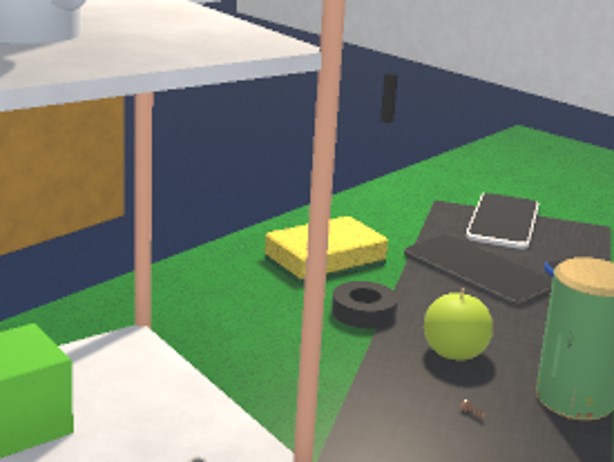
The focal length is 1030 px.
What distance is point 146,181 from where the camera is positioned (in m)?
0.887

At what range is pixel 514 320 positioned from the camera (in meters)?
1.020

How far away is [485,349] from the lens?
3.161 ft

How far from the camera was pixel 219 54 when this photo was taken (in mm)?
622

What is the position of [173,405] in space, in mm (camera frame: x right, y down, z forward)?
(-107, 138, 828)

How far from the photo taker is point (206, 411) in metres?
0.822

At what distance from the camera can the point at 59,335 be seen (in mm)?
946

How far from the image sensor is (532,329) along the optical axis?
1005 mm

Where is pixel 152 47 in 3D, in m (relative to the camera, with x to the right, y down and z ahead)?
(-0.095, -0.113, 0.628)

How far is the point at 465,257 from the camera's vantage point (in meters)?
1.131

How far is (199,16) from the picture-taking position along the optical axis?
0.723m
